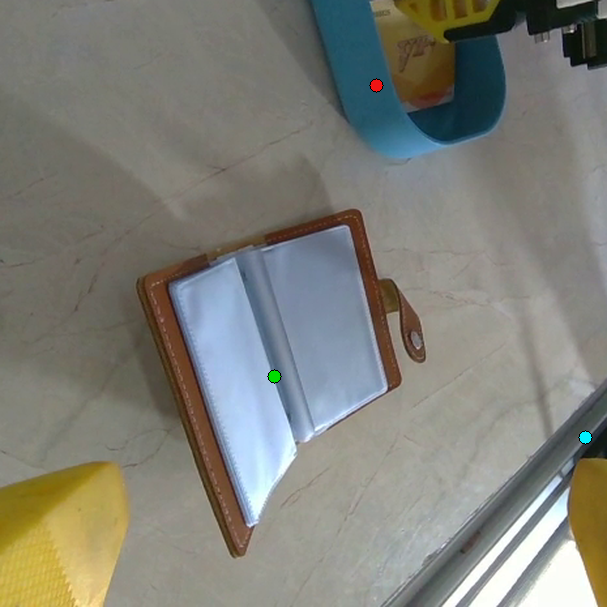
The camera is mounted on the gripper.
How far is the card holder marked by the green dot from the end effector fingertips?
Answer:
6.0 inches
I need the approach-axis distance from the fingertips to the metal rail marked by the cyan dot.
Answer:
10.7 inches
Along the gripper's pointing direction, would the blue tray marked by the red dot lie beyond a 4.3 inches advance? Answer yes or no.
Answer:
Yes
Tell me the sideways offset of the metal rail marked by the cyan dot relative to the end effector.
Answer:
8.2 inches right
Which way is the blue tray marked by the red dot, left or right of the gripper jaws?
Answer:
Right
